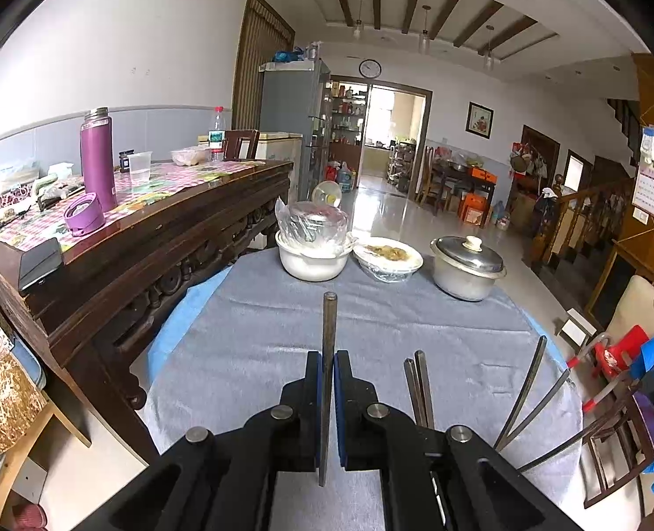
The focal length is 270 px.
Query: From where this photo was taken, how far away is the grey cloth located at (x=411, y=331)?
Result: 50 cm
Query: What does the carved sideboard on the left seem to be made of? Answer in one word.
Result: Wood
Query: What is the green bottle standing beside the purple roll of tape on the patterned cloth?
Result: The tall bottle beside the purple roll is purple, not green.
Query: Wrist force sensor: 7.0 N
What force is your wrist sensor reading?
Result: My wrist sensor is reading 7.0 N.
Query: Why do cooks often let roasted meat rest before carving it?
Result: Resting helps the meat hold on to its juices when it is cut.
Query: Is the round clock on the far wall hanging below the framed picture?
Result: No, the clock hangs higher than the framed picture.
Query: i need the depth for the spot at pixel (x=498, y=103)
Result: 345 cm
